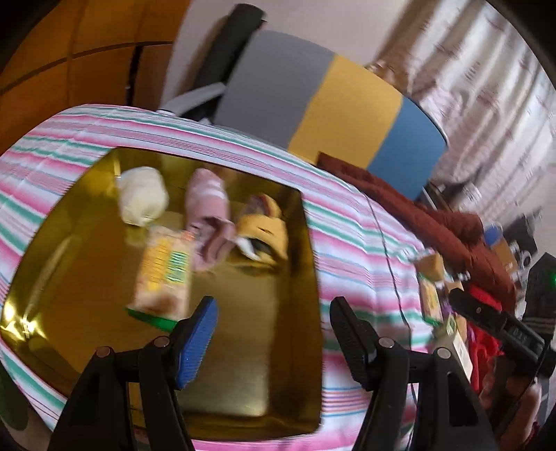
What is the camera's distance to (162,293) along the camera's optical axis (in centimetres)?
16.3

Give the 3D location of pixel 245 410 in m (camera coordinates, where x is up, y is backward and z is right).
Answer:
(-0.146, -0.142, -0.024)

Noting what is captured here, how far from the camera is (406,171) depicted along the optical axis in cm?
90.3

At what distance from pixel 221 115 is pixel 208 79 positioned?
0.756 ft

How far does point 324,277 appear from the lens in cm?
27.1

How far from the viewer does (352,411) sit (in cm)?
16.3

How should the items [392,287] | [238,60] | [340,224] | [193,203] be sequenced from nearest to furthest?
[193,203] < [392,287] < [340,224] < [238,60]

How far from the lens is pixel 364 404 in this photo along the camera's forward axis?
0.566 ft

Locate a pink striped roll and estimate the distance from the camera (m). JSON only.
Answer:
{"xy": [206, 205], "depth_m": 0.214}

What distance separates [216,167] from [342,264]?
0.22 m

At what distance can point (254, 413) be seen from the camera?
14.2 centimetres

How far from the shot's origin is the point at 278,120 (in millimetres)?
838

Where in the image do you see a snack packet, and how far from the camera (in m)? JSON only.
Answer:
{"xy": [163, 273], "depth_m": 0.172}

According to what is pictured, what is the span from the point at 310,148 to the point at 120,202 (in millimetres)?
881

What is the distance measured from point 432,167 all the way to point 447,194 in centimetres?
42.2

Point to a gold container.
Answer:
(87,277)

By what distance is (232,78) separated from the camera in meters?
0.73

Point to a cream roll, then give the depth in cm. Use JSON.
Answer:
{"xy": [140, 194], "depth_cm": 18.8}

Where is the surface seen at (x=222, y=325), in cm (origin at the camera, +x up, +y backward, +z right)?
(-8.0, -18.7, -4.8)

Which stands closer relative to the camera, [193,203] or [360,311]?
[193,203]

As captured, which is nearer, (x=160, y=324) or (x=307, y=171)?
(x=160, y=324)
